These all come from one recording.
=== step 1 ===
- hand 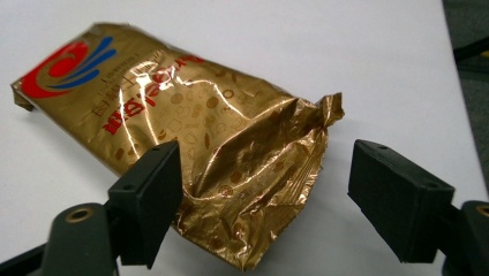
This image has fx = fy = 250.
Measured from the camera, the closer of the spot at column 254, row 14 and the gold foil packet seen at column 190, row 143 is the gold foil packet seen at column 190, row 143.
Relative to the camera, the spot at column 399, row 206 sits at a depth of 6.9 cm.
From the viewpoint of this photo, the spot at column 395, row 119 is 14.4 cm away.
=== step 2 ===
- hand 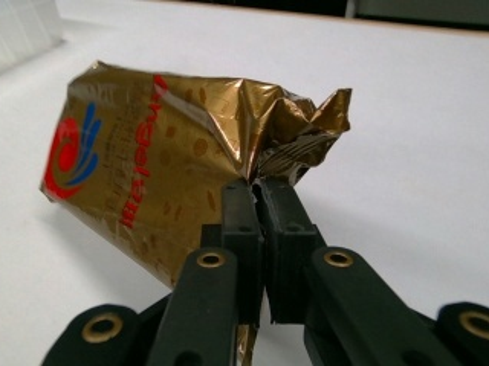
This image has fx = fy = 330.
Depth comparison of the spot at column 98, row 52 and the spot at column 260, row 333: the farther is the spot at column 98, row 52.
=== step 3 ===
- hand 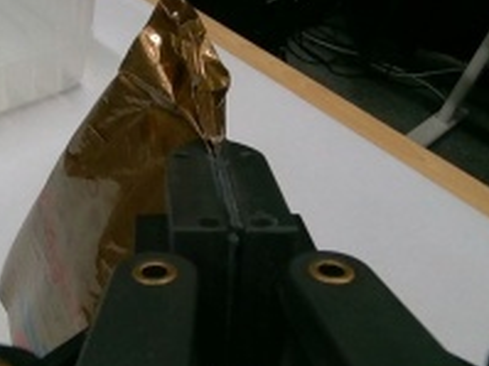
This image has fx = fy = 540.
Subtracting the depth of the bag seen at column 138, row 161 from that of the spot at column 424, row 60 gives 200.7 cm.
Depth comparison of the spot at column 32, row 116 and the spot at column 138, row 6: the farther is the spot at column 138, row 6.
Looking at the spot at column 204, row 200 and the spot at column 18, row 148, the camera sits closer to the spot at column 204, row 200.
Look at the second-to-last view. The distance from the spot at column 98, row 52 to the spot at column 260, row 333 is 36.7 cm.
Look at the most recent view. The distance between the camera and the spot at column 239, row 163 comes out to 10.2 cm.
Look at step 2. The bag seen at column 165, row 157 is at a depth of 13.4 cm.
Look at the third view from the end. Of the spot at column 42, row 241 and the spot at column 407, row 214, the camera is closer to the spot at column 407, row 214.
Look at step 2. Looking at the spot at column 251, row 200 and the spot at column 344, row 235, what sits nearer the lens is the spot at column 251, row 200.
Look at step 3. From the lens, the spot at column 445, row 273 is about 39.8 cm away.
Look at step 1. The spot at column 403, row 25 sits 20.0 cm from the camera.
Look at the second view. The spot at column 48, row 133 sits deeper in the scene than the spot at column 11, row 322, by 11.2 cm.
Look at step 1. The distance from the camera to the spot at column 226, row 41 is 20.2 cm.
